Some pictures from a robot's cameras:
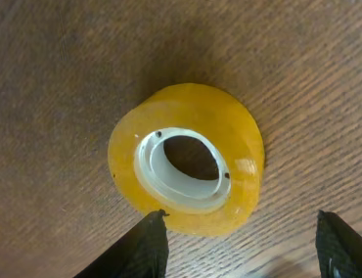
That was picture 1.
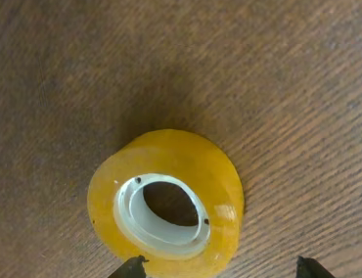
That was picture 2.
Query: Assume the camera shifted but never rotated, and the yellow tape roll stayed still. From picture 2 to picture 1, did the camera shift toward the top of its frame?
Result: no
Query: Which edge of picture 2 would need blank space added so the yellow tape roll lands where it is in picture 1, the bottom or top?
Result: bottom
